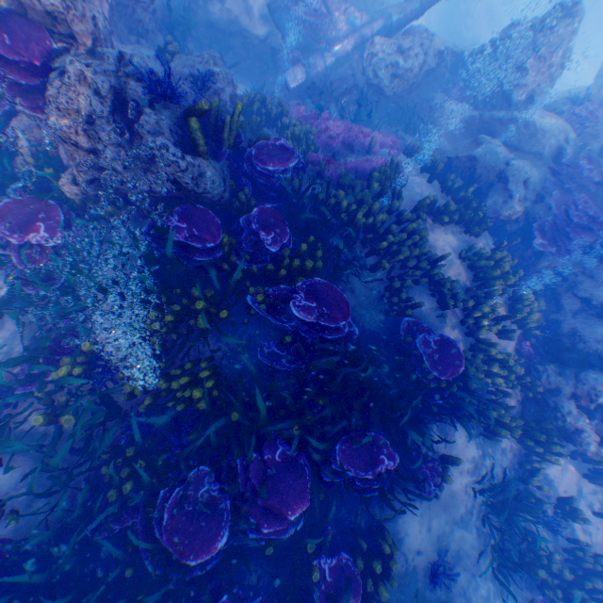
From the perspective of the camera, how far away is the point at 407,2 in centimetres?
1144

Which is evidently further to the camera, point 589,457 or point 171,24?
point 171,24

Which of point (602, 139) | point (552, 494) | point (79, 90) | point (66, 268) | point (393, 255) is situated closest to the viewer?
point (79, 90)

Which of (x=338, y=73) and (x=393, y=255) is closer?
(x=393, y=255)

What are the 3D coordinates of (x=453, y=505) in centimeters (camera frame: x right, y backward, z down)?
(336, -666, 450)

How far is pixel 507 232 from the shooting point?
953 cm

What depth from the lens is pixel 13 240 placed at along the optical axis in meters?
4.80

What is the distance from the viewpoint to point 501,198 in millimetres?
8891

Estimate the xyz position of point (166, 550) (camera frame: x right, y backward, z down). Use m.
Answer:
(-1.98, -4.42, 3.65)

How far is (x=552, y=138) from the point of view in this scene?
9703 mm

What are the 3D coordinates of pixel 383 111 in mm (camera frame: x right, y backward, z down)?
(3369, -12320, -7758)

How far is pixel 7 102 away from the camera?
5566 millimetres

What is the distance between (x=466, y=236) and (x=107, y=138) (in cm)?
844

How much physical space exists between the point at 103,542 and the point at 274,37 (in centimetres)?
1495

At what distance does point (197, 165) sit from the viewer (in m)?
4.82

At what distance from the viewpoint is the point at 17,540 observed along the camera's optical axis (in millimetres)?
4234

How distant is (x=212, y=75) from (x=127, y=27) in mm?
3874

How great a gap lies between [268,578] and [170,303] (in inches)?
195

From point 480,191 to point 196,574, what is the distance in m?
11.4

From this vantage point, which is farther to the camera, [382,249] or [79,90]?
[382,249]

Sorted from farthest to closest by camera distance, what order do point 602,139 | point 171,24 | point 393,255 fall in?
1. point 602,139
2. point 171,24
3. point 393,255

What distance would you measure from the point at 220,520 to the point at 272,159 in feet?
20.3

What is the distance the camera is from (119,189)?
5258 mm
